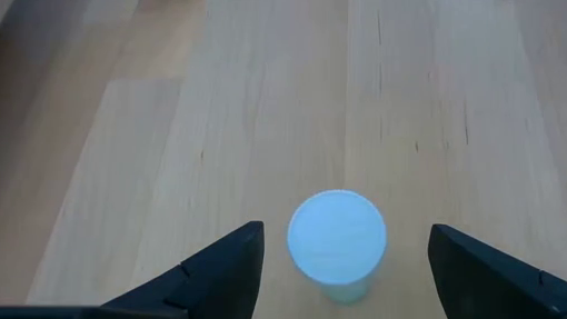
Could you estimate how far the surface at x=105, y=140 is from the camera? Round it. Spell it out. twenty centimetres
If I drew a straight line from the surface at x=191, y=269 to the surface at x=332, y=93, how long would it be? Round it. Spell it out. fourteen centimetres
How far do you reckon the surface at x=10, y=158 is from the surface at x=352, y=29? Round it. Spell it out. twenty centimetres
